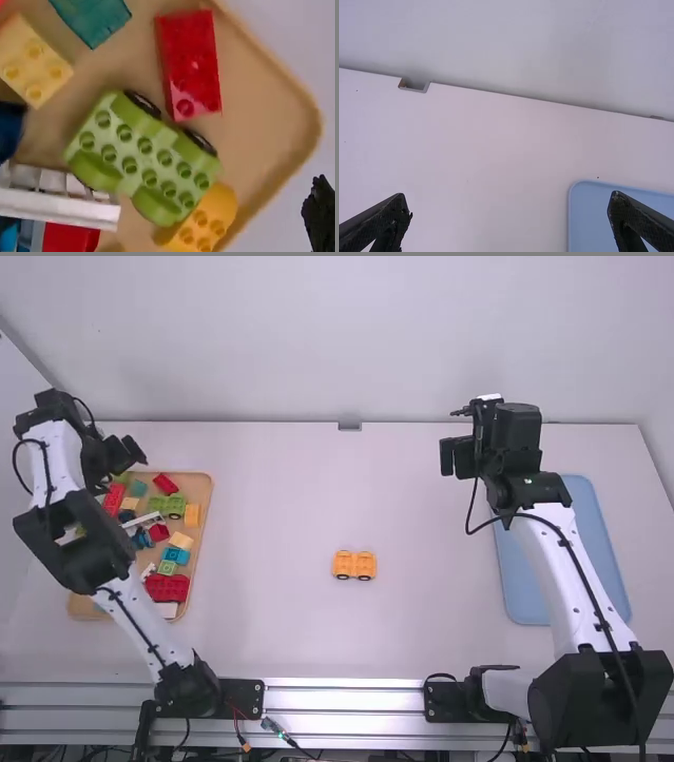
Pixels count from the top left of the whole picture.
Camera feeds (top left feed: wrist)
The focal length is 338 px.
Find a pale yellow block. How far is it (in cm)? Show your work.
Position in the image: (28, 60)
Edges: (6, 84), (45, 43)
Apparent size = sqrt((45 - 6)^2 + (84 - 43)^2) = 57 px
Actual size ≈ 3.2 cm
Depth = focal length * actual size / apparent size = 338 * 3.2 / 57 = 19.0 cm
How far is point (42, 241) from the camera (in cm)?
21.5
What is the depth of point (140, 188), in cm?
21.3
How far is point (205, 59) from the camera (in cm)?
20.3
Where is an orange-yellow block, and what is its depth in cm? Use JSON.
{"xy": [202, 223], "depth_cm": 23.3}
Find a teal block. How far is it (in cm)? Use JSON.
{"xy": [89, 3], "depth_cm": 18.8}
